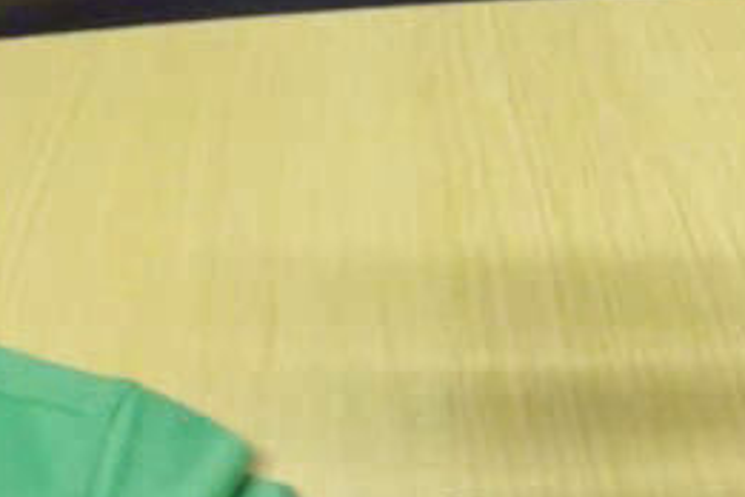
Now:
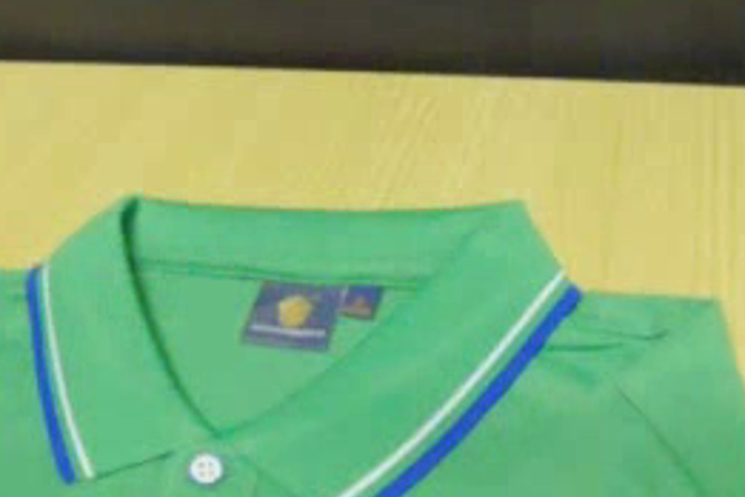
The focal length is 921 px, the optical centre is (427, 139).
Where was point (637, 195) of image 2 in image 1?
out of view
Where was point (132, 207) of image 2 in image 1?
out of view
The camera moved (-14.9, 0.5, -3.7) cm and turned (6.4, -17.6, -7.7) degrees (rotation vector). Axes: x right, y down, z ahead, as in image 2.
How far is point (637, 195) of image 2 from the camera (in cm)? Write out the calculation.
In image 1: out of view, so can't triangulate
Depth ≈ 31.0 cm
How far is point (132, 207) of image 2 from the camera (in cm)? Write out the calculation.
In image 1: out of view, so can't triangulate
Depth ≈ 31.9 cm
